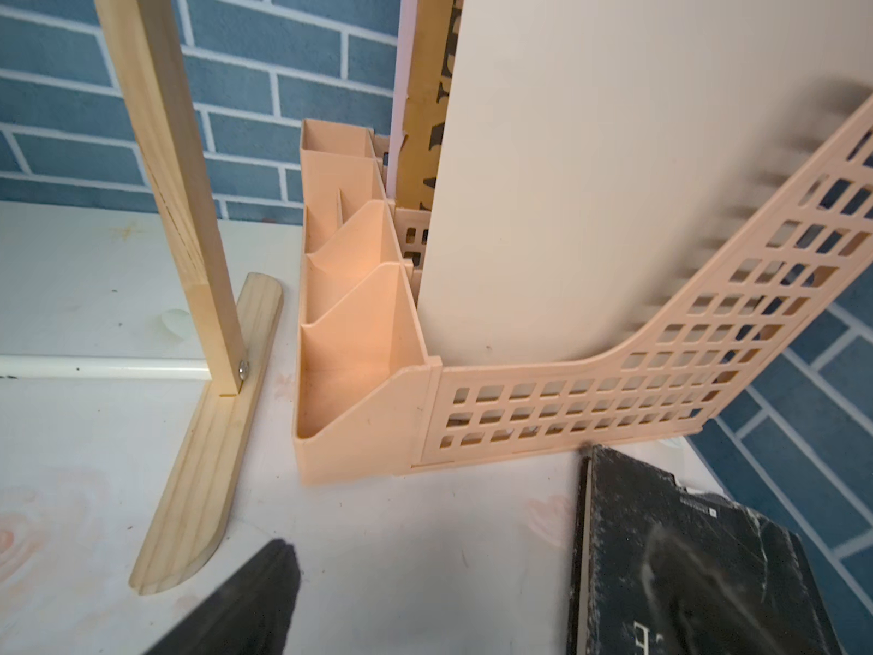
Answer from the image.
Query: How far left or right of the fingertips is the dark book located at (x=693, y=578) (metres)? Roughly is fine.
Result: Around 0.05 metres to the right.
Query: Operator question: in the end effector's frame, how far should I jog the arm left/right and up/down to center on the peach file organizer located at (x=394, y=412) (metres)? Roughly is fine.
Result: You'd move 0.04 metres to the left and 0.03 metres down.
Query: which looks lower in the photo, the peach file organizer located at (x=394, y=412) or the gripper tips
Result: In the photo, the gripper tips appear lower than the peach file organizer located at (x=394, y=412).
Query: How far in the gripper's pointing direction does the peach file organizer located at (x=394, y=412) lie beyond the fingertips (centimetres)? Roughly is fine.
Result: That'd be 10 centimetres.
